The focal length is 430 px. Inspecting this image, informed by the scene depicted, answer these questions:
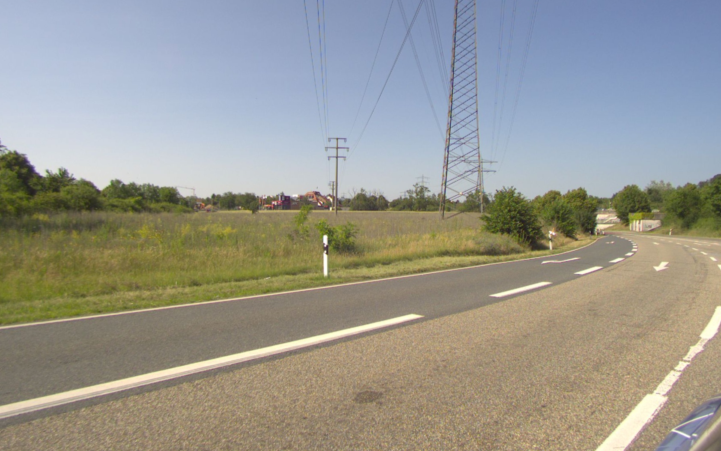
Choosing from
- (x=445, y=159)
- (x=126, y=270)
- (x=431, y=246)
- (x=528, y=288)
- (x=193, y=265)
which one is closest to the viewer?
(x=528, y=288)

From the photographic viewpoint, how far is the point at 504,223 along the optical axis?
1167 inches

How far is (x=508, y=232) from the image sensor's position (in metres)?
29.4

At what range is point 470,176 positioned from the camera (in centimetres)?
6357

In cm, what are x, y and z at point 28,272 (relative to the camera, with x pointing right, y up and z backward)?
(-798, -108, -992)

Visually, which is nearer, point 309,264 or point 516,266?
point 309,264

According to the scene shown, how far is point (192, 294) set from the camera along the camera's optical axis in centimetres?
867

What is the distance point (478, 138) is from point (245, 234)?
48.5 metres

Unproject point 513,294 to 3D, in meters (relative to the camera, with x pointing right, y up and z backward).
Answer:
(3.22, -1.39, -9.07)

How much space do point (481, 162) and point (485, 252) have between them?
146ft

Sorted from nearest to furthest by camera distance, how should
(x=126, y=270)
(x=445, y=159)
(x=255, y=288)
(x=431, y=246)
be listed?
(x=255, y=288)
(x=126, y=270)
(x=431, y=246)
(x=445, y=159)

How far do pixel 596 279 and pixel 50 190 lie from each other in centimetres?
6092

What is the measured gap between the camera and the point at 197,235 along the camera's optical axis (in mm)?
23002

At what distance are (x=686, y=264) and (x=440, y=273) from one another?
10.7 m

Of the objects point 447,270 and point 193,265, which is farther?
point 447,270

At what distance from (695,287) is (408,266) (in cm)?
729

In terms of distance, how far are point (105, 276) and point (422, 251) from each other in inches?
442

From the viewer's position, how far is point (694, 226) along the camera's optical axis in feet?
255

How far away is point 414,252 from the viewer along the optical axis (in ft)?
56.1

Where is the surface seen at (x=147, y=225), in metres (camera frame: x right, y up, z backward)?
(-12.71, -0.03, -24.84)

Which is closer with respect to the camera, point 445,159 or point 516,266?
point 516,266

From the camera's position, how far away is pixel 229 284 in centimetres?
1020

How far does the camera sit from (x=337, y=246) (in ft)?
56.1
